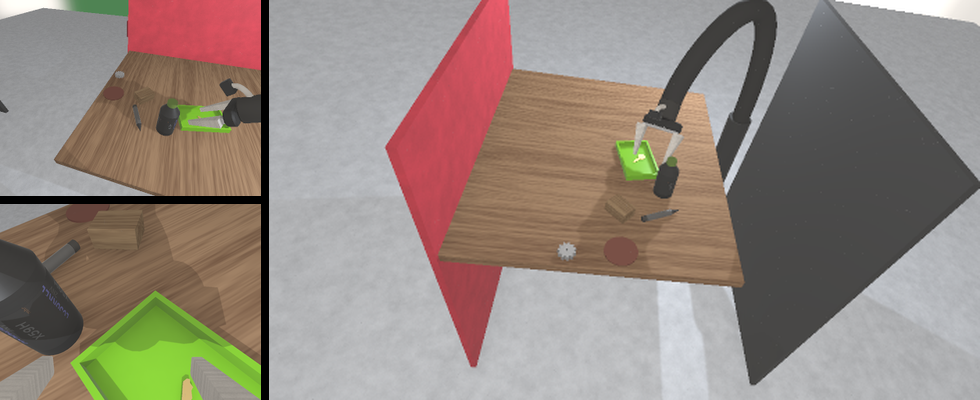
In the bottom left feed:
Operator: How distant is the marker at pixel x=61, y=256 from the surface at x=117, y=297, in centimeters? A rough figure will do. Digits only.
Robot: 11
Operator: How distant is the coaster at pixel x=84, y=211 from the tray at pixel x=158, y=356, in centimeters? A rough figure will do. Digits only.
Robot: 32
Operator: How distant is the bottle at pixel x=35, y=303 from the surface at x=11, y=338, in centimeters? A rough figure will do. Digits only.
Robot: 11
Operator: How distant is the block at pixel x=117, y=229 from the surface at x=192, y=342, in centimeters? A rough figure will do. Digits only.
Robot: 17
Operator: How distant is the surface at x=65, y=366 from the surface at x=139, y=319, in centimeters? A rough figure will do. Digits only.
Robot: 9
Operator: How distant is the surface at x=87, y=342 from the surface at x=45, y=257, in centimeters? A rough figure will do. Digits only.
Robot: 18
